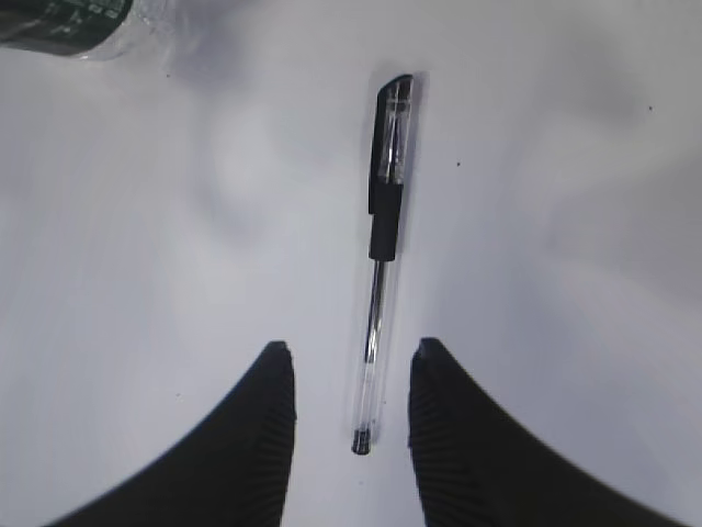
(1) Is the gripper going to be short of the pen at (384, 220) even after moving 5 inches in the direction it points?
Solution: no
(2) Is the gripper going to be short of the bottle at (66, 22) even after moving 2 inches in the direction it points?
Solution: yes
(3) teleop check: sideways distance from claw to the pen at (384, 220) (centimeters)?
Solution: 1.5 centimeters to the right, approximately.
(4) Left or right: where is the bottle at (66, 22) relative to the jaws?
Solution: Looks like left.
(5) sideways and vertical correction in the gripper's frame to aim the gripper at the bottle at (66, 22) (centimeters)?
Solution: Shift 8.6 centimeters to the left and 6.6 centimeters up.
